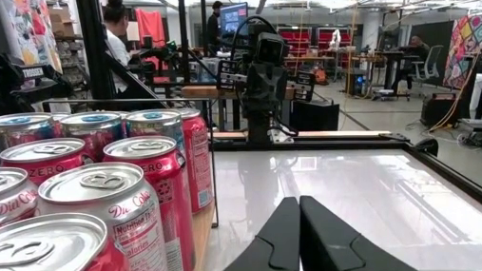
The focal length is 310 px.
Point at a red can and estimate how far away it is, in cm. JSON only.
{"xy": [149, 151], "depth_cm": 22.6}
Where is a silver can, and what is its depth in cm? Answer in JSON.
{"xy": [16, 129], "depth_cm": 26.2}
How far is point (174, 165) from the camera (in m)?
0.232
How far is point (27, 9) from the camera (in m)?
2.872
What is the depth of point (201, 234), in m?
0.334
